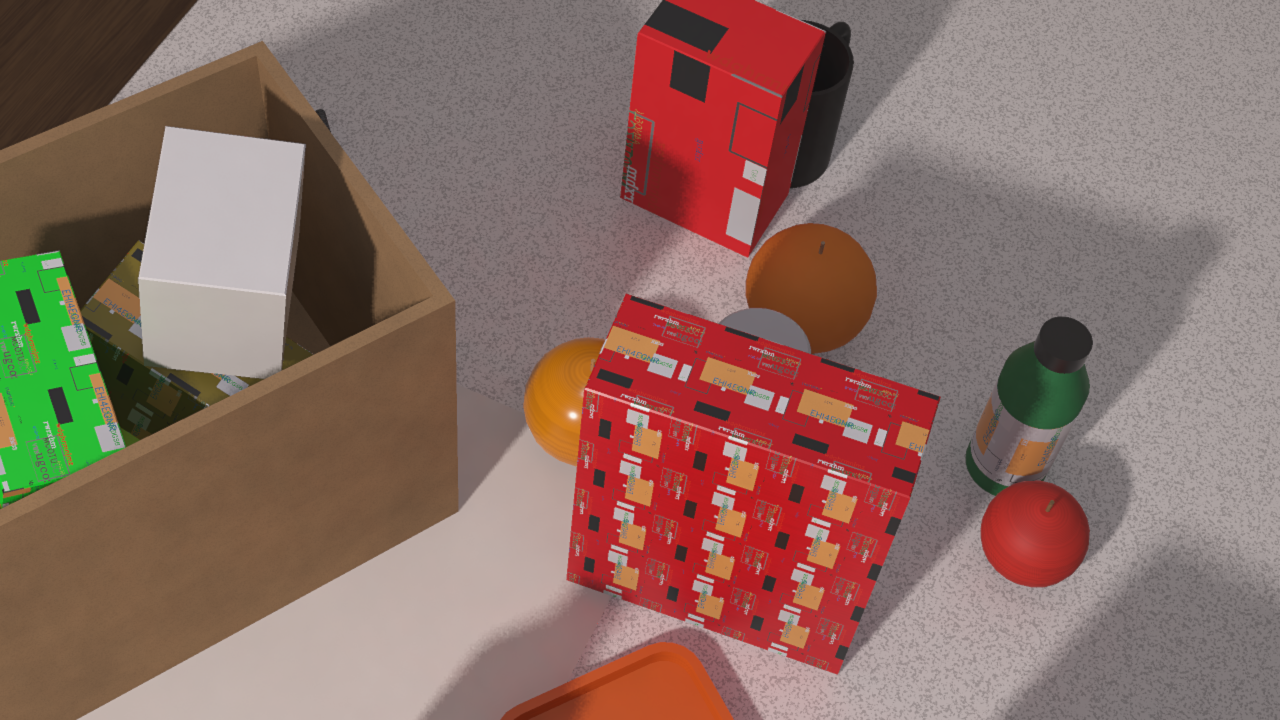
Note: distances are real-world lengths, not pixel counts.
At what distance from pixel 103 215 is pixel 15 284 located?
4.11 inches

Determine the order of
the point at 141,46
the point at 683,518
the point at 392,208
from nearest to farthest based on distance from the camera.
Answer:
the point at 683,518 < the point at 392,208 < the point at 141,46

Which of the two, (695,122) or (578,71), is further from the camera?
(578,71)

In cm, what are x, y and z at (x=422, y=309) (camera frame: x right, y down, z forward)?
(-10.7, -2.5, 90.3)

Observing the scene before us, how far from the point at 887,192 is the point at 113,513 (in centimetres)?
59.5

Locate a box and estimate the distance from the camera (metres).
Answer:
[740, 481], 0.916 metres

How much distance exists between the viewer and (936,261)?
1.221 metres

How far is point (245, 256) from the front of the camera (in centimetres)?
88.7

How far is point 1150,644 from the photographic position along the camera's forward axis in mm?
1078

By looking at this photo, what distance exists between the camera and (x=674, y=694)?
3.395ft

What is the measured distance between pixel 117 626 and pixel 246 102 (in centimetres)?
29.1

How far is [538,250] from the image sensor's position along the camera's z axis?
1.201 m

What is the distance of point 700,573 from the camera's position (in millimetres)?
1008

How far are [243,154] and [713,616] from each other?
1.211ft

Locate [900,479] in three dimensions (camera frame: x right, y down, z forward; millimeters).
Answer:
(125, 57, 880)

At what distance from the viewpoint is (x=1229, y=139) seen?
1.299m

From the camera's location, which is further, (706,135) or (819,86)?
(819,86)

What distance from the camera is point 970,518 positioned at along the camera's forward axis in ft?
3.659
